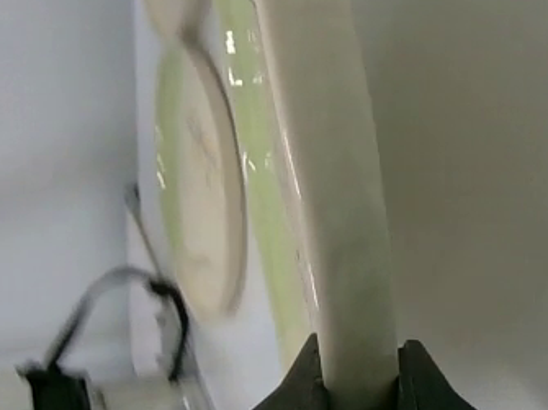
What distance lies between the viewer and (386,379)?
0.108m

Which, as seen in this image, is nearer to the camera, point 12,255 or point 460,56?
point 460,56

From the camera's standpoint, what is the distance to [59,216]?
87.4 cm

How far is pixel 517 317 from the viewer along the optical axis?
0.183 meters

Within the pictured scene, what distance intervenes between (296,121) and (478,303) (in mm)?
130

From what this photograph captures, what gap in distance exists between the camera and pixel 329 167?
98 mm

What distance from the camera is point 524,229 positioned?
17.9cm

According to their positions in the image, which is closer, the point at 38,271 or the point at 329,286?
the point at 329,286

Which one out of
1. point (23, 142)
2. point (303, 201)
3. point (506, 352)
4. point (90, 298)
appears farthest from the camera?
point (90, 298)

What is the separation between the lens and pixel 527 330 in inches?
7.07

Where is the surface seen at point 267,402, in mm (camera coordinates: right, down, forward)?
(-1, 32, 103)

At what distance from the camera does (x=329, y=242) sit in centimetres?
10.1

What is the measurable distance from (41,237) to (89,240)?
2.26 inches

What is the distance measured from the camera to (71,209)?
0.873 meters

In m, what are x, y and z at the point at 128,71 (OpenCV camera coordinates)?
(-0.167, -0.156, 0.807)

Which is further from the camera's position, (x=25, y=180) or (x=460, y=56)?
(x=25, y=180)

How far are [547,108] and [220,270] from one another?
12.52 inches

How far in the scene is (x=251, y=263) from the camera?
42.0cm

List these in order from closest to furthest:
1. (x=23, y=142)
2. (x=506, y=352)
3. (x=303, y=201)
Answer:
(x=303, y=201) < (x=506, y=352) < (x=23, y=142)

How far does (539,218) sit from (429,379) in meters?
0.084

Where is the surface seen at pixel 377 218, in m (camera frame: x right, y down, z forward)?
(0.016, 0.002, 0.100)

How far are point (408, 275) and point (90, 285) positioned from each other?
0.766 metres

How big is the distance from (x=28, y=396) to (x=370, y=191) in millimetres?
527
